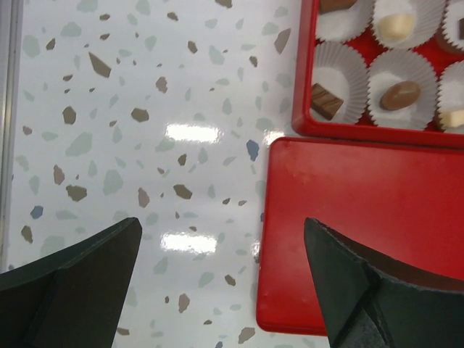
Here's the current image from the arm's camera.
Suppose the left side of the image were blacked out. Would the red lid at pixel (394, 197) be hidden?
=> no
After flipping this image so top swaps with bottom, is the red lid on the left or right?
=> right
From the viewpoint of someone looking back toward the camera, is the red box at pixel (305, 126) on their left or right?
=> left
